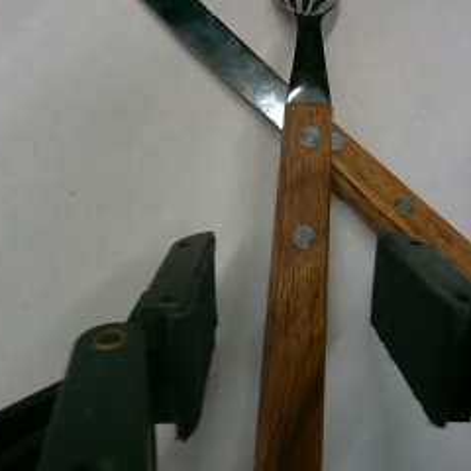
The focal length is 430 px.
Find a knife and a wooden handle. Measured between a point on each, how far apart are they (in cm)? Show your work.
Knife: at (395, 210), depth ≈ 11.7 cm
Wooden handle: at (291, 405), depth ≈ 9.9 cm
Offset in the image plane ≈ 5.5 cm
Depth offset = 11.7 − 9.9 = 1.8 cm
Distance = √(offset in the image plane² + depth offset²) = √(5.5² + 1.8²) = 5.8 cm
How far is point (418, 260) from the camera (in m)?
0.08
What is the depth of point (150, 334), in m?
0.07
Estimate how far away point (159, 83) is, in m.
0.14
